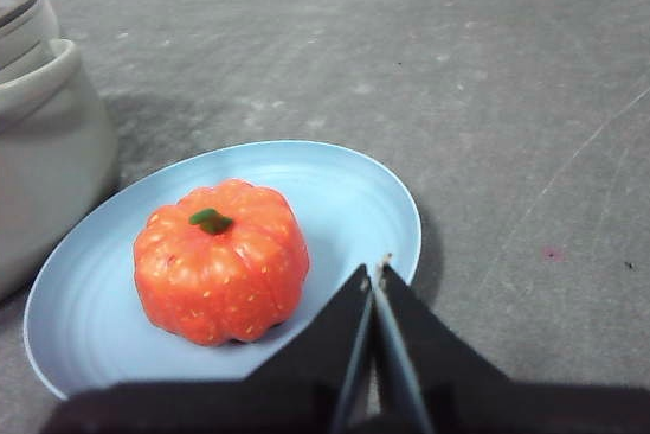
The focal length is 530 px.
Can you estimate how wide the pumpkin actually is? Give it in millimetres.
75 mm.
Report the depth value at the plate. Give it in millimetres.
336 mm.
What is the distance between the plate at (342, 190) and the pumpkin at (220, 261), measured point to point? Give it in millimetres.
122 mm.
